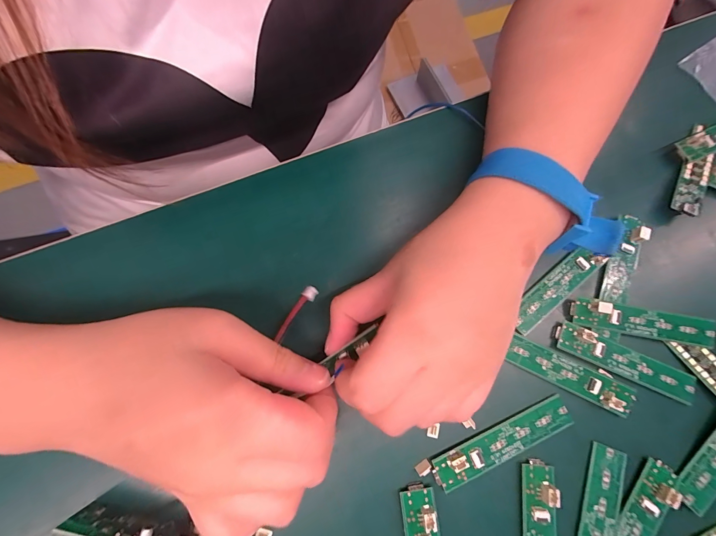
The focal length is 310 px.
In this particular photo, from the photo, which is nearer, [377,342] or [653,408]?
[377,342]

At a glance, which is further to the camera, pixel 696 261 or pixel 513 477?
pixel 696 261

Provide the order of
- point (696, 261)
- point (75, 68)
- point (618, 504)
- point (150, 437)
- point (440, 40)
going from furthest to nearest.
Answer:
1. point (440, 40)
2. point (696, 261)
3. point (618, 504)
4. point (75, 68)
5. point (150, 437)

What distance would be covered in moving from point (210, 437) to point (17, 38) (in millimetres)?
170

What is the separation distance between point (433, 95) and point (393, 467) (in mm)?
664

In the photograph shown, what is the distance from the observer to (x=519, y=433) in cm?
17.4

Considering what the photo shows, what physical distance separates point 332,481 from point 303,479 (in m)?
0.049

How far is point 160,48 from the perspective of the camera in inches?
5.74

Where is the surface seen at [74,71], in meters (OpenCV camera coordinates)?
(-0.121, -0.084, 0.134)

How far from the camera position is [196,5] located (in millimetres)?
140

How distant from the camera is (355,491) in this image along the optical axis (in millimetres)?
167

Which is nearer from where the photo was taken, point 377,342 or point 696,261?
point 377,342

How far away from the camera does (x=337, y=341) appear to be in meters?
0.161

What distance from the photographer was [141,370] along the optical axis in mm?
117

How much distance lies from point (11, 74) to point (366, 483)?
24.4 centimetres

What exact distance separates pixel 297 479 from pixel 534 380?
141 millimetres

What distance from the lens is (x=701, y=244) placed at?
0.204m

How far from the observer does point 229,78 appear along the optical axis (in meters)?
0.155

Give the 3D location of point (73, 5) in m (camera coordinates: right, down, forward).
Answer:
(-0.114, -0.105, 0.125)

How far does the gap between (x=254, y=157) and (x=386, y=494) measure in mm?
238

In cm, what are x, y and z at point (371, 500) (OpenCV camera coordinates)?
(0.7, 12.3, 16.6)

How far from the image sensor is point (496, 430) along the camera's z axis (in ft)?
0.574

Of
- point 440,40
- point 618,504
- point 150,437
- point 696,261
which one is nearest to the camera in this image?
point 150,437
